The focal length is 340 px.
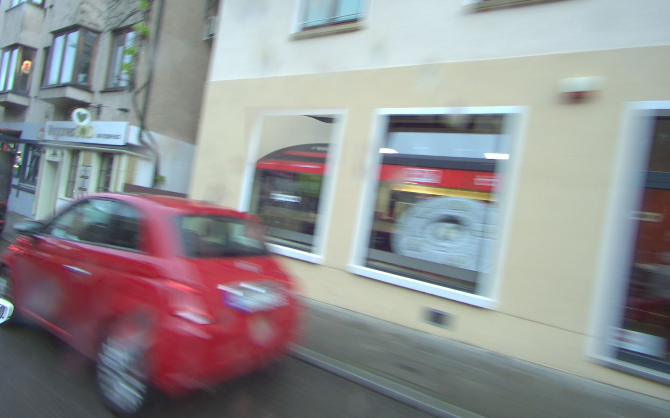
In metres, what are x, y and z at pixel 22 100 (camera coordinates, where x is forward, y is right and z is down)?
(13.15, -12.01, -4.34)

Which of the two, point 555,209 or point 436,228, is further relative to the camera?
point 436,228

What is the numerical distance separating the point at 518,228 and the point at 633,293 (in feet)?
15.6

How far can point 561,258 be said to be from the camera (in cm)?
419

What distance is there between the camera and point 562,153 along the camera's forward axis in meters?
4.28

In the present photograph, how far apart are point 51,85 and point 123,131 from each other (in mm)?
6425

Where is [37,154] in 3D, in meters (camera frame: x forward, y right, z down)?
(11.95, -10.38, -2.14)

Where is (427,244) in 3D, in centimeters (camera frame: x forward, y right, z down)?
(504, 133, 37)

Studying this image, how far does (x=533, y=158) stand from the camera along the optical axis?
4.42 m

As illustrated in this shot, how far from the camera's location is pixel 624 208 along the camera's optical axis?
12.8ft

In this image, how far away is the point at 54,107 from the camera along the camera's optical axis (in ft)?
39.6

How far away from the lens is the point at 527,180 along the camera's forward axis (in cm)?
445

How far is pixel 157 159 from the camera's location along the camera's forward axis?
10053 millimetres

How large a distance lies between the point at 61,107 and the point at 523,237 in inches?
569

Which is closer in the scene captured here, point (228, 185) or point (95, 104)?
point (228, 185)

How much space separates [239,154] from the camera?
716 centimetres

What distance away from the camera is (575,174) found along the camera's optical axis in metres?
4.18

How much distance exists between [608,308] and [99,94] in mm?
12953

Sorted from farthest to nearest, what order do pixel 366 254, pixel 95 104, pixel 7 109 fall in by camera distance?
pixel 7 109 → pixel 95 104 → pixel 366 254

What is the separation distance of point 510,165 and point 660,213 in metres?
5.27

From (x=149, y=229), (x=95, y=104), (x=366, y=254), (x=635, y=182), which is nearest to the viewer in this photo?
(x=149, y=229)

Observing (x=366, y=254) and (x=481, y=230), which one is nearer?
(x=481, y=230)

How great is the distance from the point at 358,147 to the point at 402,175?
90 cm
